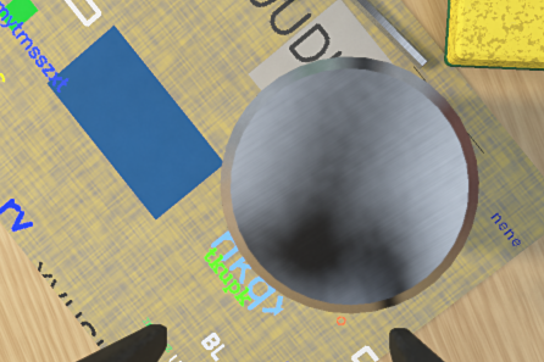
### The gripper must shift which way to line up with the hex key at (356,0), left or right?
right

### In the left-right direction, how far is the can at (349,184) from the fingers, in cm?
right by 2.1 cm

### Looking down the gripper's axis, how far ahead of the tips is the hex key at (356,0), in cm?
~9.1 cm

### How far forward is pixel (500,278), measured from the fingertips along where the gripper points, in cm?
~10.0 cm

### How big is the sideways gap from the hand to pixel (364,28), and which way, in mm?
right by 34 mm

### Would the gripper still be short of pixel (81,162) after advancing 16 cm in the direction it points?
nope

